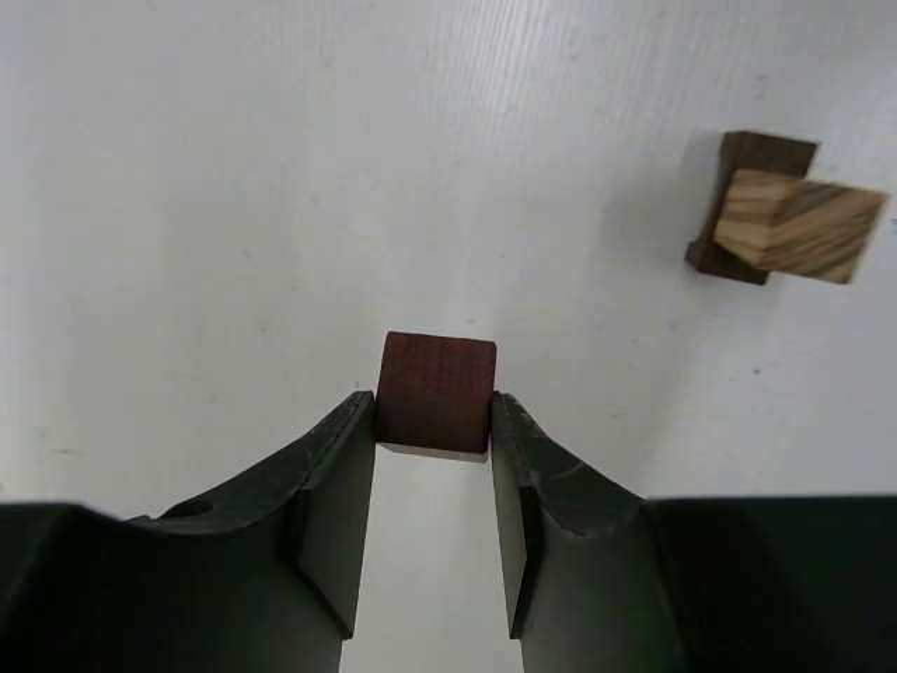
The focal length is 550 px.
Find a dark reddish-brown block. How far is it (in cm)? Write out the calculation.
Pixel: (436, 390)
Edges: (429, 456), (440, 337)
Size in the image = sqrt((440 - 429)^2 + (456 - 337)^2) = 120 px
Real size ≈ 3.0 cm
Distance from the camera = focal length * real size / size in the image = 550 * 3.0 / 120 = 13.8 cm
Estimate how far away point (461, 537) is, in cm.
35.2
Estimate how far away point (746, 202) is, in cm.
19.9
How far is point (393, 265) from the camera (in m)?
0.300
